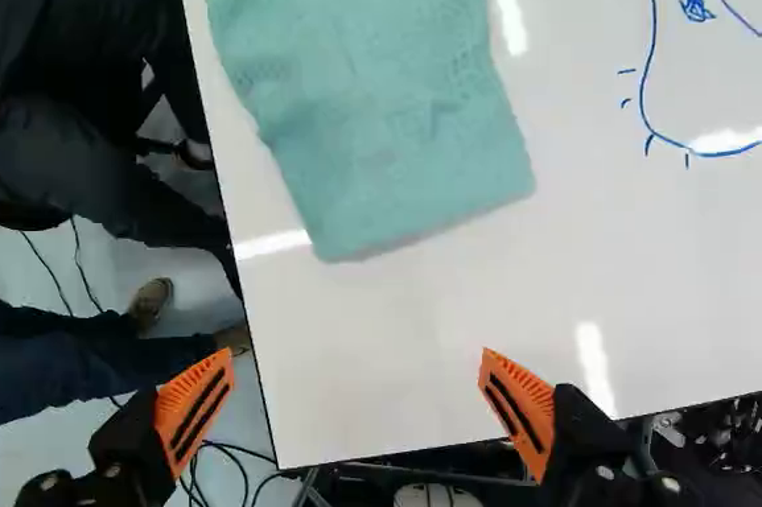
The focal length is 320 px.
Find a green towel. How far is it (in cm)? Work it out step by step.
Location: (358, 64)
Opposite edges: (255, 117), (490, 56)
Span in the image = √((490 − 255)² + (117 − 56)²) = 243 px
Physical span ≈ 16.5 cm
Distance from the camera = focal length × physical span / span in the image = 320 × 16.5 / 243 = 21.7 cm
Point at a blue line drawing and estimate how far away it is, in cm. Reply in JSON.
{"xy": [692, 4], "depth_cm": 19.6}
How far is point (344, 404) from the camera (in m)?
0.220
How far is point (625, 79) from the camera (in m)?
0.202
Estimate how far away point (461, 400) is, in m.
0.206
